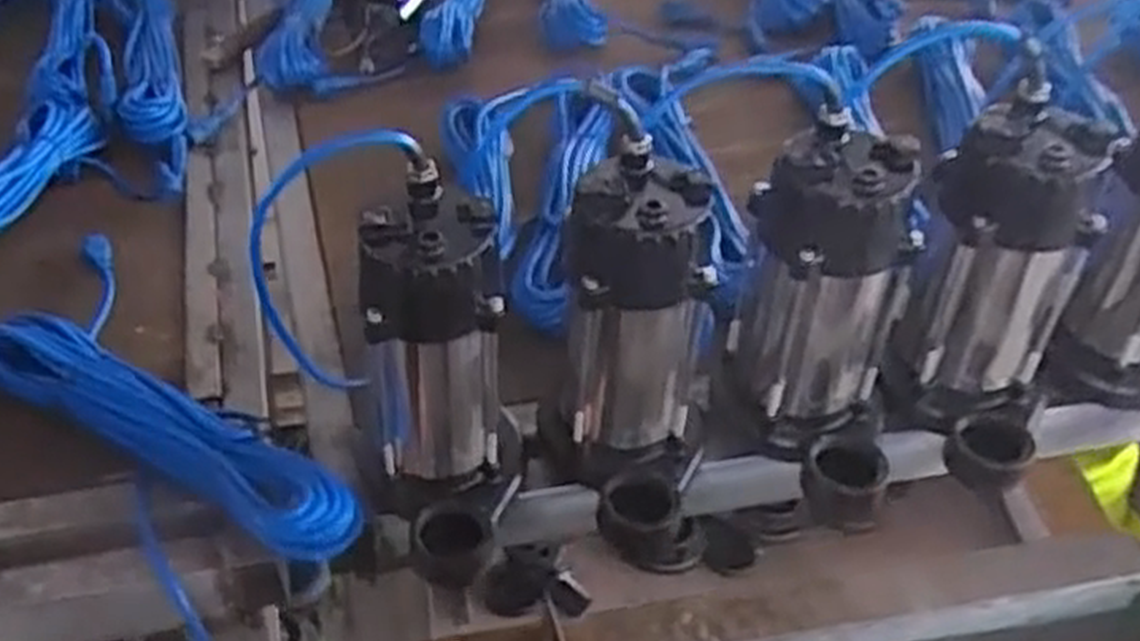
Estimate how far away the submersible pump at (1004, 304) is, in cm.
79.5
